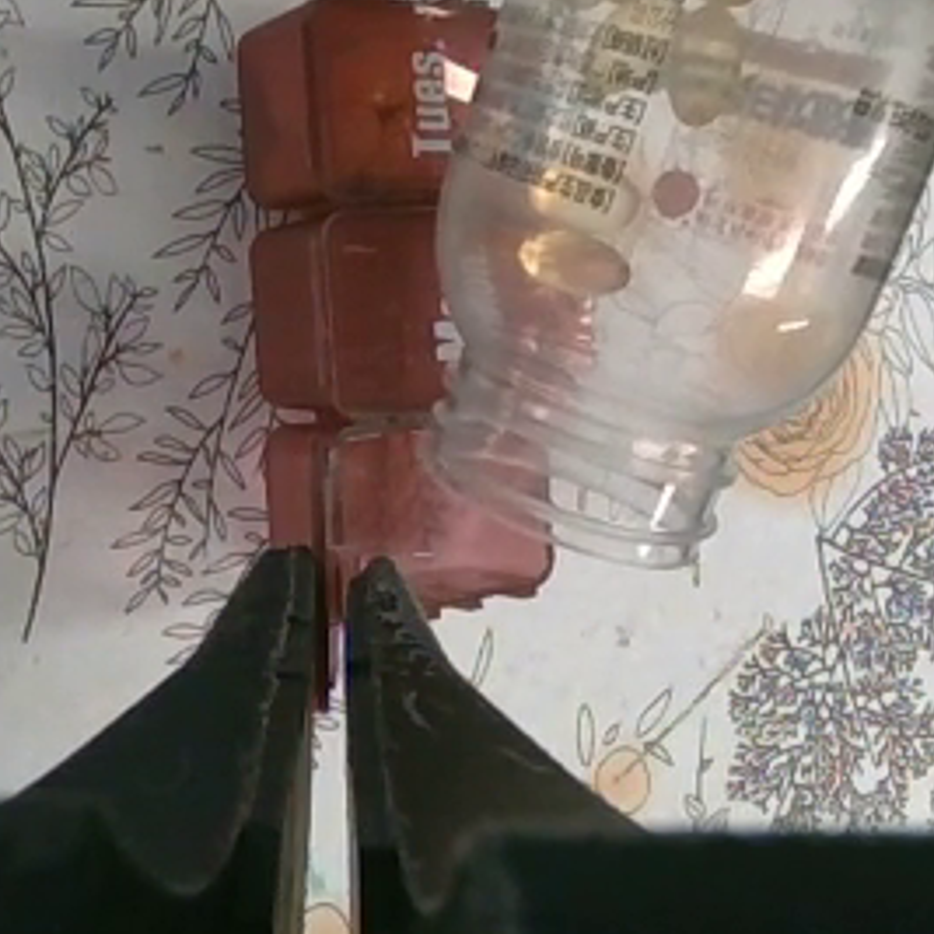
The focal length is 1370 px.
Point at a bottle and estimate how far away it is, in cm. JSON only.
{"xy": [725, 155], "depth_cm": 13.4}
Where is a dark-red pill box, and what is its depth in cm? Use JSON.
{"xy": [348, 246], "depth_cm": 17.6}
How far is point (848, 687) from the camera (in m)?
0.26
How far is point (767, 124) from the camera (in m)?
0.13
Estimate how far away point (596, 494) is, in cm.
15.1
